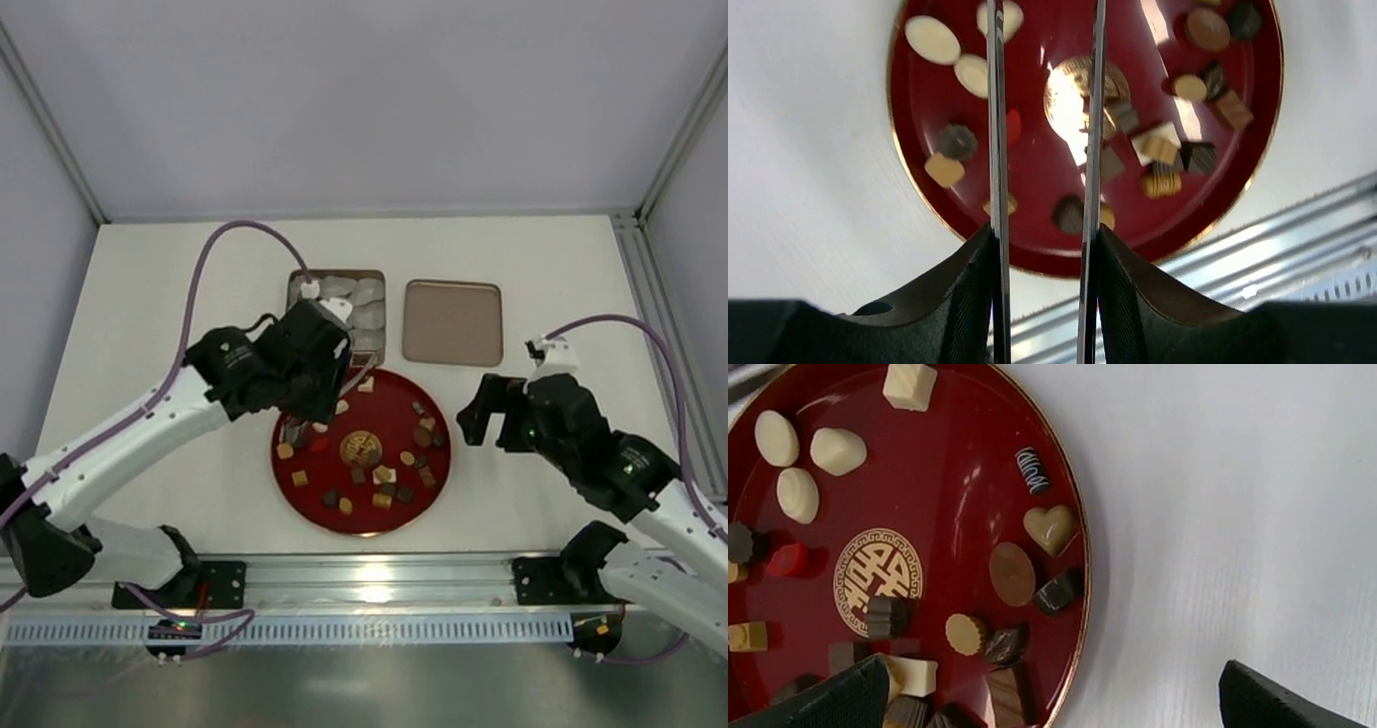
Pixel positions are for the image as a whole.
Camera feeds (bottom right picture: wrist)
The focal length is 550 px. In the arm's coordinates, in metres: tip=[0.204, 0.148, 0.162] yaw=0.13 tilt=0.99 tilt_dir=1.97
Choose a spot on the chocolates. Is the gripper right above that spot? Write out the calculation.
Chocolates: at (1010, 571)
Spot straight below the gripper: (1165, 657)
Error right in the image ~ -0.078 m
Error up in the image ~ 0.045 m
Image right, in the arm's axes = (cos(yaw), sin(yaw)) = (cos(0.13), sin(0.13)) = (0.992, 0.130)
Image up, in the arm's axes = (-sin(yaw), cos(yaw)) = (-0.130, 0.992)
Move = error right * image right + error up * image up = -0.078 * (0.992, 0.130) + 0.045 * (-0.130, 0.992) = (-0.083, 0.035) m
Goal = tip + move = (0.204, 0.148) + (-0.083, 0.035) = (0.121, 0.183) m
Distance to move = sqrt((-0.083)**2 + 0.035**2) = 0.090 m
Lined up (within 0.02 m)? 0.090 >= 0.02, so no
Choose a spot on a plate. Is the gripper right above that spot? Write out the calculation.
Plate: at (933, 452)
Spot straight below the gripper: (1165, 657)
Error right in the image ~ -0.139 m
Error up in the image ~ 0.122 m
Image right, in the arm's axes = (cos(yaw), sin(yaw)) = (cos(0.13), sin(0.13)) = (0.992, 0.130)
Image up, in the arm's axes = (-sin(yaw), cos(yaw)) = (-0.130, 0.992)
Move = error right * image right + error up * image up = -0.139 * (0.992, 0.130) + 0.122 * (-0.130, 0.992) = (-0.154, 0.103) m
Goal = tip + move = (0.204, 0.148) + (-0.154, 0.103) = (0.050, 0.251) m
Distance to move = sqrt((-0.154)**2 + 0.103**2) = 0.185 m
Lined up (within 0.02 m)? 0.185 >= 0.02, so no
